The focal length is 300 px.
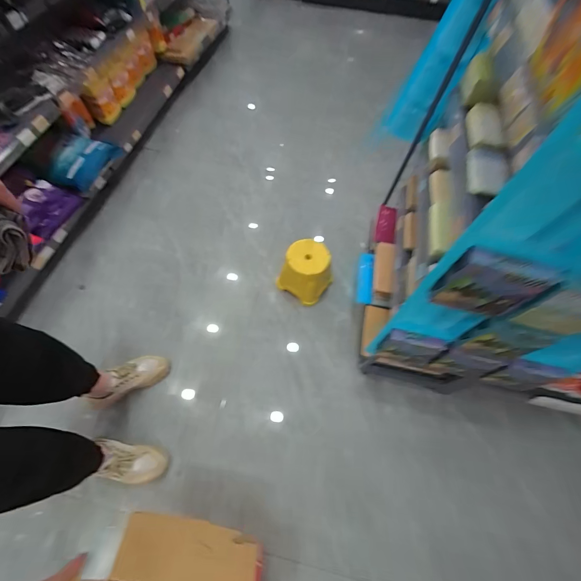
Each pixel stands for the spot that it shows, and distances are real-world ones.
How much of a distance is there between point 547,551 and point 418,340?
1.065 meters

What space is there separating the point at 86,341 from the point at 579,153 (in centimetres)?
130.8

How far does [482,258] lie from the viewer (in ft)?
1.212

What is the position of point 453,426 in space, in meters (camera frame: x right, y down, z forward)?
(0.540, 0.451, 0.982)

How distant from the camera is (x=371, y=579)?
81.8 centimetres

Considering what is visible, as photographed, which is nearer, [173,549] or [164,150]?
[173,549]

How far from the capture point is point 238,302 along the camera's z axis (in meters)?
1.206

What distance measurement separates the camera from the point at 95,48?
4.099 feet

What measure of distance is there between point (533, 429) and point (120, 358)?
143.9 centimetres

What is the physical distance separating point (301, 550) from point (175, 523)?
498mm

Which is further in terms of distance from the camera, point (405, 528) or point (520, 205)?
point (405, 528)

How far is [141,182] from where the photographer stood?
1527 millimetres

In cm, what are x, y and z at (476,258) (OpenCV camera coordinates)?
(23.1, -3.9, 36.9)

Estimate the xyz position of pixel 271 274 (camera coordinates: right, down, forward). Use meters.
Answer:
(-0.076, -0.067, 1.227)

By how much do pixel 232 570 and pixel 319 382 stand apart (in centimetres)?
60.9

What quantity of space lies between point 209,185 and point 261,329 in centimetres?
83.1

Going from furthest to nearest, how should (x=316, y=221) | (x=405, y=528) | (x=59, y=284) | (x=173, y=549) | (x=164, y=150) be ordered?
(x=164, y=150) > (x=316, y=221) > (x=59, y=284) > (x=405, y=528) > (x=173, y=549)

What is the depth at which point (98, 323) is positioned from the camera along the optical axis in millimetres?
1107

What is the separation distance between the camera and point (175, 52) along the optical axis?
1680 millimetres

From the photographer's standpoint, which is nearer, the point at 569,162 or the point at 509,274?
the point at 569,162

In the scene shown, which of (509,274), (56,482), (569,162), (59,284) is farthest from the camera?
(59,284)

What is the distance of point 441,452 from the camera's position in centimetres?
92.7

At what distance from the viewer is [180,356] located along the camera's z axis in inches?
43.69
